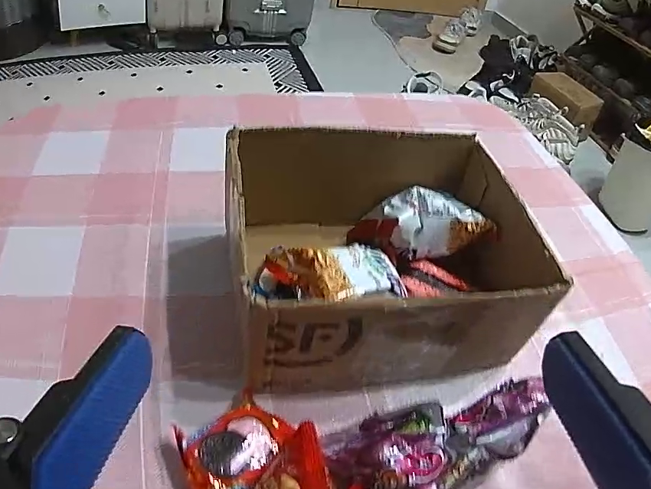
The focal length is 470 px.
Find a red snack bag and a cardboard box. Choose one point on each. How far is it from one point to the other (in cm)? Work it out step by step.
Red snack bag: pixel (226, 457), depth ≈ 22.8 cm
Cardboard box: pixel (302, 187), depth ≈ 38.6 cm
Gap across the image ≈ 15.5 cm
Depth gap = 38.6 − 22.8 = 15.8 cm
Total distance = √(gap across the image² + depth gap²) = √(15.5² + 15.8²) = 22.1 cm
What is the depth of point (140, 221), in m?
0.391
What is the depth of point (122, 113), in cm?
51.4
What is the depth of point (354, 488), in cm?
20.0
